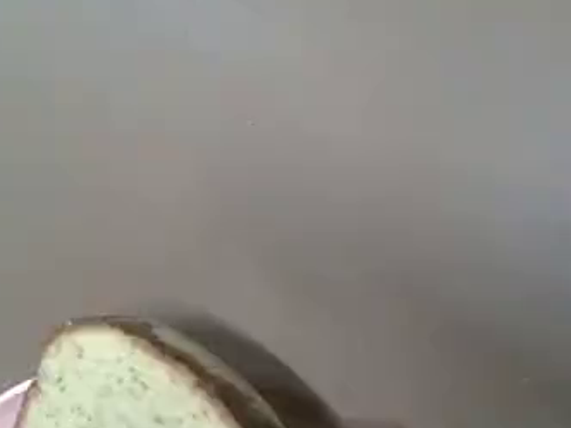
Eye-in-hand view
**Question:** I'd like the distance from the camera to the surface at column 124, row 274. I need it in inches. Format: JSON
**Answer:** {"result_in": 9.8}

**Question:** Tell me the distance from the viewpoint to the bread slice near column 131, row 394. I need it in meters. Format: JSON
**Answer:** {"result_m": 0.171}

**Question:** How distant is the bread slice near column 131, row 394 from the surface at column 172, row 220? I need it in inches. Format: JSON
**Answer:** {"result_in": 3.2}

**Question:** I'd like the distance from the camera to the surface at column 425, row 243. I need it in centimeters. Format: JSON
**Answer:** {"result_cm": 19.3}

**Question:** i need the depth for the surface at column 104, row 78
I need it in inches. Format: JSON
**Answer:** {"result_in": 10.5}

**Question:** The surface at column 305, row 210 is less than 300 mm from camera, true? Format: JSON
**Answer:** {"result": true}

